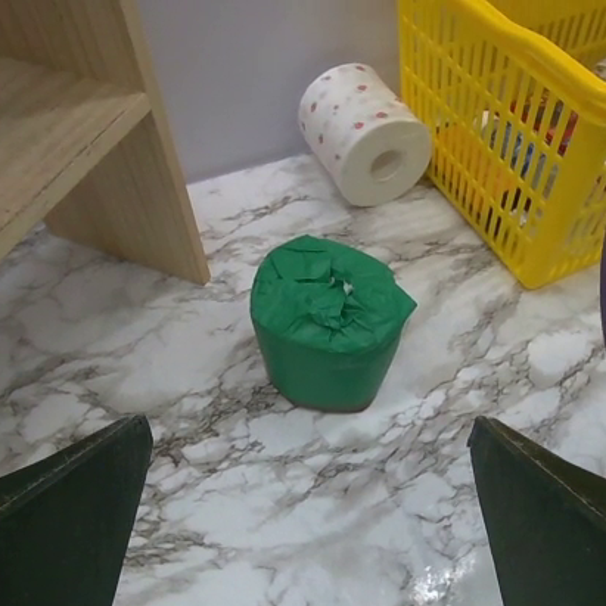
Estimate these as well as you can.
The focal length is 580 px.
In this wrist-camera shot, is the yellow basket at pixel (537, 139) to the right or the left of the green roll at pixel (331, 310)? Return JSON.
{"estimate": "right"}
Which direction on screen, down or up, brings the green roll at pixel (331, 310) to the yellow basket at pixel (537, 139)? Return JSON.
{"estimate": "up"}
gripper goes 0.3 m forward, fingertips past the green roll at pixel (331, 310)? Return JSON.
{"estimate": true}
